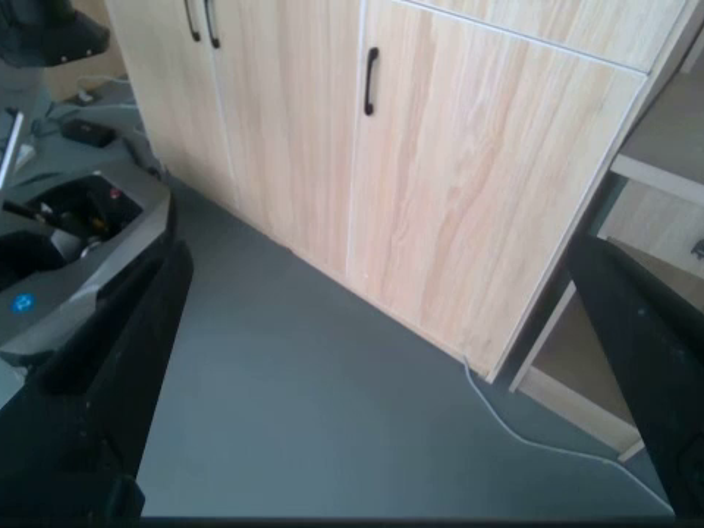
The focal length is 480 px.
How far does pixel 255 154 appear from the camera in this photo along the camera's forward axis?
1.050 m

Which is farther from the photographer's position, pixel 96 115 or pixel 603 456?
pixel 96 115

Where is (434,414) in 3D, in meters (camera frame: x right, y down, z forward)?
(0.173, 0.316, 1.008)

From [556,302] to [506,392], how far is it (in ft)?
0.798

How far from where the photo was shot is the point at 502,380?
1.059 metres

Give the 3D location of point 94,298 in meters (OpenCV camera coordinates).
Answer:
(-0.506, 0.069, 0.927)

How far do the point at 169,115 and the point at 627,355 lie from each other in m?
1.241

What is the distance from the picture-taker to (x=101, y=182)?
1.089 metres

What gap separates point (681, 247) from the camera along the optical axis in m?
0.642

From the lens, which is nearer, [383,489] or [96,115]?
[383,489]

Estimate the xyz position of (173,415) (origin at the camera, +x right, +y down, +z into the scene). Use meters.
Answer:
(-0.373, 0.320, 0.989)

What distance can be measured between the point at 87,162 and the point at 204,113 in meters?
0.550

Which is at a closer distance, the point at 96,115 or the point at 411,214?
the point at 411,214

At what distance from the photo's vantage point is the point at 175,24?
3.158ft

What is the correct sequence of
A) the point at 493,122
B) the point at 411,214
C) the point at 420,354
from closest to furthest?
the point at 493,122 < the point at 411,214 < the point at 420,354

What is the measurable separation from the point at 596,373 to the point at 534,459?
0.692 feet

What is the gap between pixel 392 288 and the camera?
40.69 inches

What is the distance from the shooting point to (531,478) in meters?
0.936

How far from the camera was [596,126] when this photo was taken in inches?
24.09

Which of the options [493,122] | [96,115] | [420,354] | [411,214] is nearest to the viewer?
[493,122]

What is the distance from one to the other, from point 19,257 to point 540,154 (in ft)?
3.360

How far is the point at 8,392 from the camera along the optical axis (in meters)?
0.970

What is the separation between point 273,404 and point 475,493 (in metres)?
0.435
